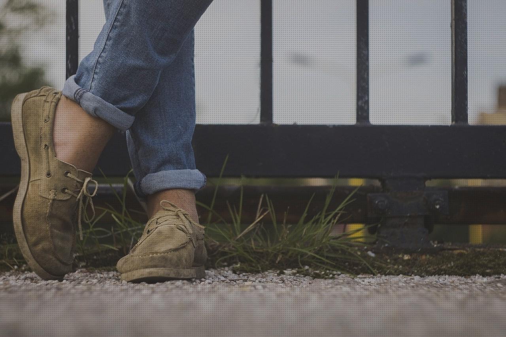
* **3D distance between the rolled jeans cuff at x=169, y=181 and the shoe sole at x=24, y=188 (mm):** 203
* **the rolled jeans cuff at x=169, y=181 depth (mm):** 1034
* **range the point at x=45, y=147 to the laced bow at x=81, y=197 (mm):** 86
* **depth reading for the laced bow at x=81, y=197 (mm):** 1005
* **larger camera distance the shoe sole at x=24, y=188 or the point at x=112, y=155:** point at x=112, y=155
